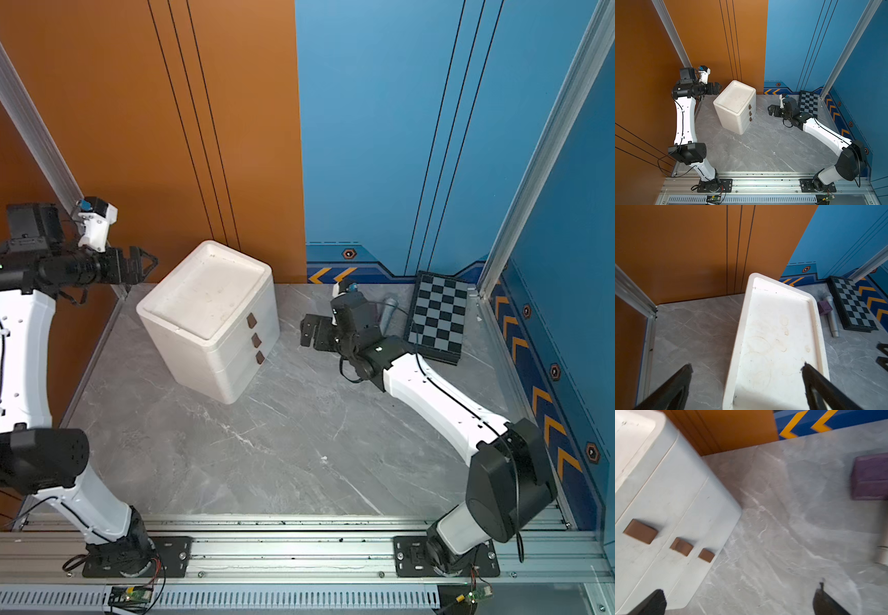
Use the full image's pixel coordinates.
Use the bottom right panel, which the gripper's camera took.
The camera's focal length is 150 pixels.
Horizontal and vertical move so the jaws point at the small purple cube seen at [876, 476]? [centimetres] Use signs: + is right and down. 22.2, -2.7
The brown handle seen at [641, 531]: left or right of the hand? left
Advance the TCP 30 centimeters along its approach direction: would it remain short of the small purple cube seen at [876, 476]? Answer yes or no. no
